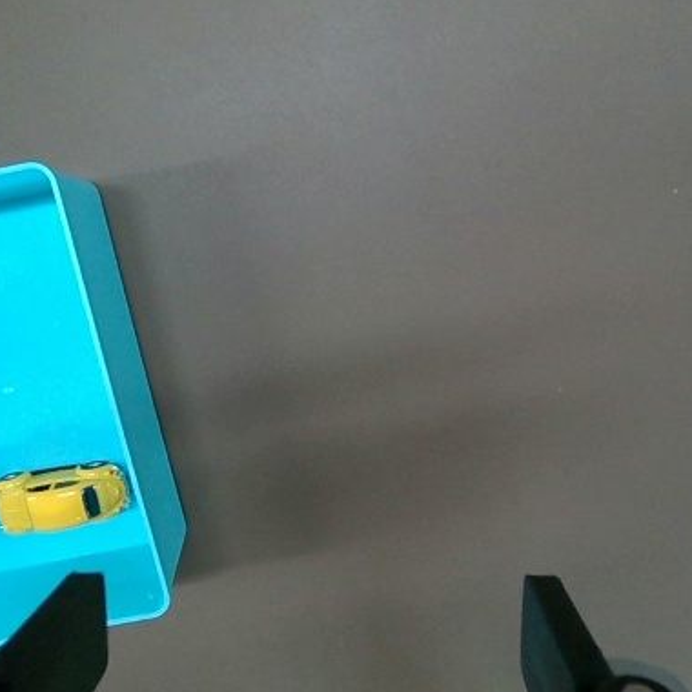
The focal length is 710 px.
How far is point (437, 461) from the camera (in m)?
0.58
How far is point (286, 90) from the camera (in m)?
0.53
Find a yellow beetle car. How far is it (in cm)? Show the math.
Pixel: (51, 499)
Edge pixels: (56, 468), (64, 528)
Size in pixels = √((64 - 56)² + (528 - 468)²) = 61 px
Physical size ≈ 4.7 cm
Distance from the camera = focal length × physical size / size in pixels = 710 × 4.7 / 61 = 54.7 cm
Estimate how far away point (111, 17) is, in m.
0.52
